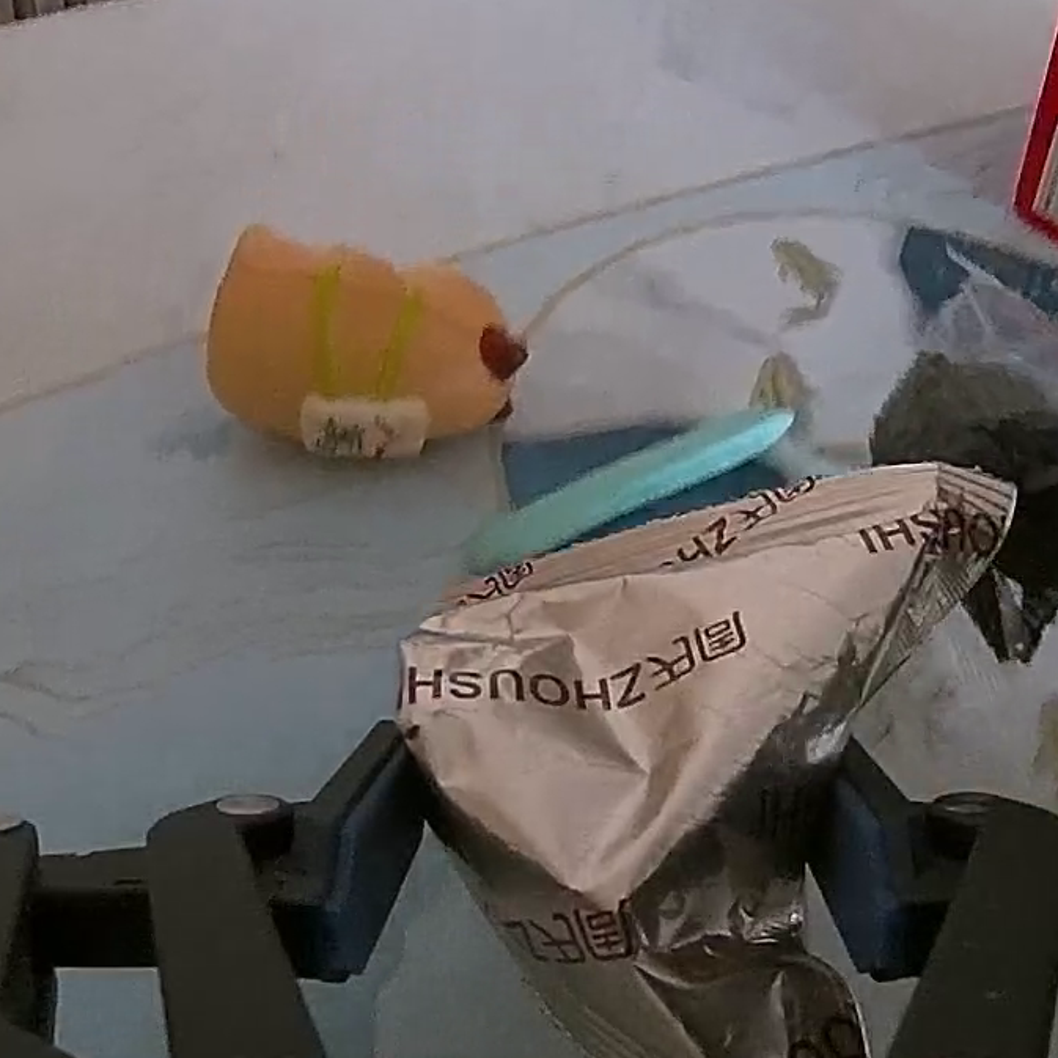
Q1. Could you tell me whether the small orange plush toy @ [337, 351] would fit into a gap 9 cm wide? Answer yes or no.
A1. yes

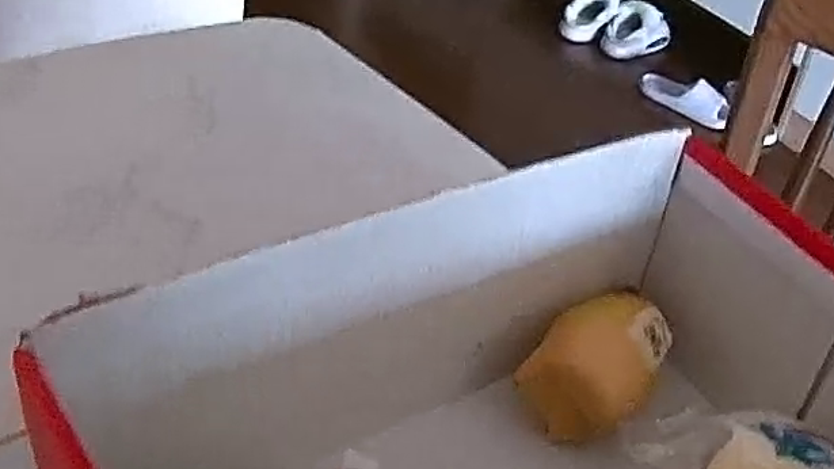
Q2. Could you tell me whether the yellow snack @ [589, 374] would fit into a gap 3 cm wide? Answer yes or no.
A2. no

